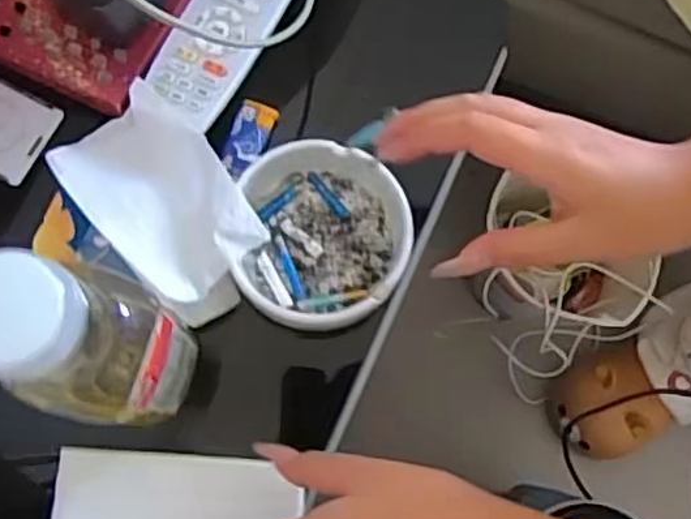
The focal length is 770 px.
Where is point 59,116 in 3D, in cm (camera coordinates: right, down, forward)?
(-17.6, -8.8, 46.9)

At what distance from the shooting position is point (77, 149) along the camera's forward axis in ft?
1.475

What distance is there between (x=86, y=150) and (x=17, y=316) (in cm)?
23.2

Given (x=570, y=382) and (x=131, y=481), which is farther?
(x=570, y=382)

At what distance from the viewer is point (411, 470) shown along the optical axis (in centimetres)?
32.0

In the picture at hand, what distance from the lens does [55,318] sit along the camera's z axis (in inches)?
9.87

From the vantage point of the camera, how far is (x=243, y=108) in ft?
1.509

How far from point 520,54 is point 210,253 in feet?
1.523

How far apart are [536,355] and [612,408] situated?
0.363 feet

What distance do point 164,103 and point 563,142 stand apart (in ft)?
0.750

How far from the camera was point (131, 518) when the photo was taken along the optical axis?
40.0 cm

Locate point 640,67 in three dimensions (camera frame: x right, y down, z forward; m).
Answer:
(0.271, -0.177, 0.721)

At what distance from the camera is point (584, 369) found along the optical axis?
865 millimetres

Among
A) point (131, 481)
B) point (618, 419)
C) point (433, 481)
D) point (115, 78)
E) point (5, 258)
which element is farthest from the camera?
point (618, 419)

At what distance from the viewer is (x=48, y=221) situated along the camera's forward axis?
439 mm

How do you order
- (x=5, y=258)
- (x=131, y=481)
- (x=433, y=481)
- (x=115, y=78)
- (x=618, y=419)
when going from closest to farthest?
1. (x=5, y=258)
2. (x=433, y=481)
3. (x=131, y=481)
4. (x=115, y=78)
5. (x=618, y=419)

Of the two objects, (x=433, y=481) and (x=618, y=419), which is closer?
(x=433, y=481)

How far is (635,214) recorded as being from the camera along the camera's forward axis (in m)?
0.335

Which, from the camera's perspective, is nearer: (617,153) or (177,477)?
(617,153)

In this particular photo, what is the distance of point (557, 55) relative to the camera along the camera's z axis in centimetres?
75.2

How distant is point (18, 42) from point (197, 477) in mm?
273

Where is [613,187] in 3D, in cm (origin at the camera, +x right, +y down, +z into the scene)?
(11.3, -3.1, 33.3)

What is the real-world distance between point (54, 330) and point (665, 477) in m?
0.825
